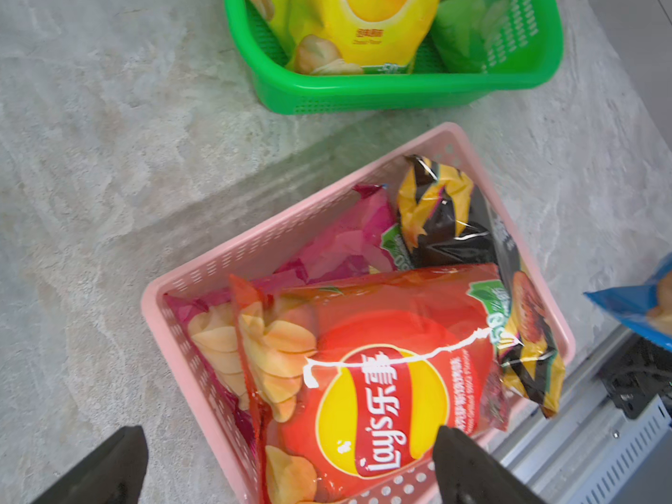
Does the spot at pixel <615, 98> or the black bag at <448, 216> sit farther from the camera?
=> The spot at pixel <615, 98>
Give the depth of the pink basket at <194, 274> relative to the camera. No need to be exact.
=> Approximately 242 mm
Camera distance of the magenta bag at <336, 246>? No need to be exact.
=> Approximately 269 mm
